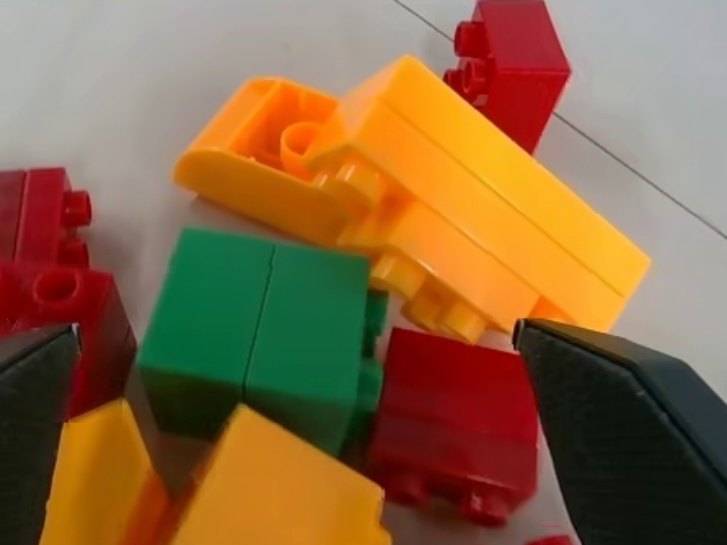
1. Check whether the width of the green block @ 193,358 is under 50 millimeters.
Yes
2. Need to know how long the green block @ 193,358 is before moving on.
Approx. 40 millimeters
